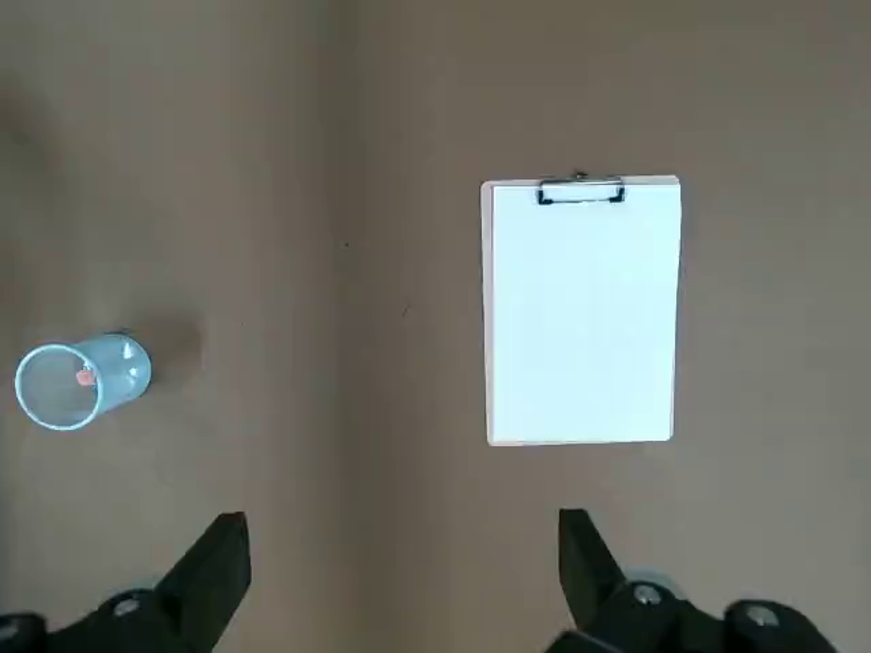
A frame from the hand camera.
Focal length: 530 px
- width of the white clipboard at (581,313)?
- 0.223 m
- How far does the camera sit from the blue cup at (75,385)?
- 0.582 m
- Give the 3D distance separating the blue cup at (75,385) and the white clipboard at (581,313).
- 0.576 m
